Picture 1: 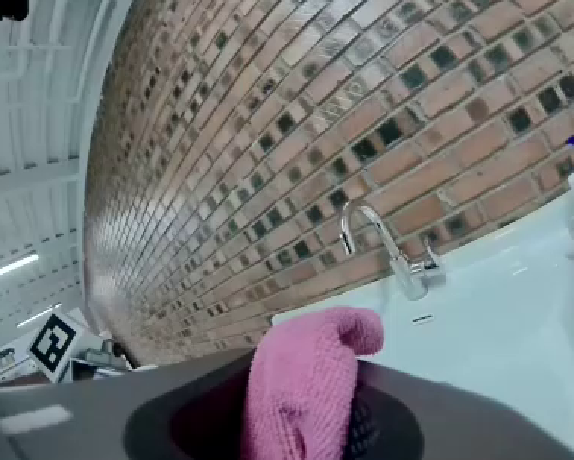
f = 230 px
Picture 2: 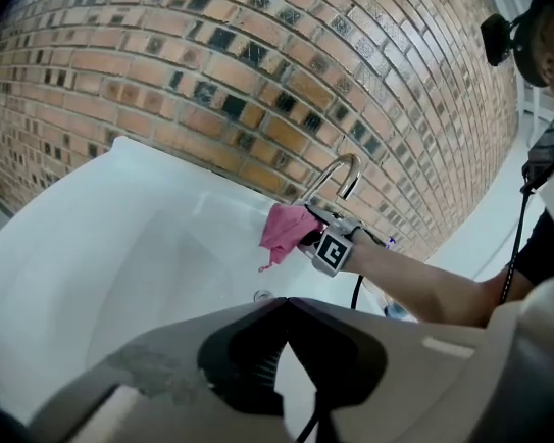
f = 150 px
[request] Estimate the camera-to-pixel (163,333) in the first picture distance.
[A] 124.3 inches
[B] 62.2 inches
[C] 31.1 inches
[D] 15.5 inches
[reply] [B]
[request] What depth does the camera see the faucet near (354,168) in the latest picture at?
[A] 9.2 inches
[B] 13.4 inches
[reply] [A]
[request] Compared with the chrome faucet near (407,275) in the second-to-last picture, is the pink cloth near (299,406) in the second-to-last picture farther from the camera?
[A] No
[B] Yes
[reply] [A]
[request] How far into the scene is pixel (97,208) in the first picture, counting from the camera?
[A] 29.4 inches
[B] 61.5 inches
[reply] [B]
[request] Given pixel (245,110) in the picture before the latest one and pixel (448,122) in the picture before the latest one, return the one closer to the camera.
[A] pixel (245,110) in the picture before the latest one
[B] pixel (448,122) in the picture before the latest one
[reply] [B]
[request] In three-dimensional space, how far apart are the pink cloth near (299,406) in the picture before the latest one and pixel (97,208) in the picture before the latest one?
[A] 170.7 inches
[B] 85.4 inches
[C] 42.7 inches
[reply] [B]
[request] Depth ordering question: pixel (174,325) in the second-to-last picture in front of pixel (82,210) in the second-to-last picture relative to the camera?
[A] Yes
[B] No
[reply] [A]
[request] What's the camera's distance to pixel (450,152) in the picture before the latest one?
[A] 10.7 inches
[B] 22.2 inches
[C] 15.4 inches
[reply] [C]
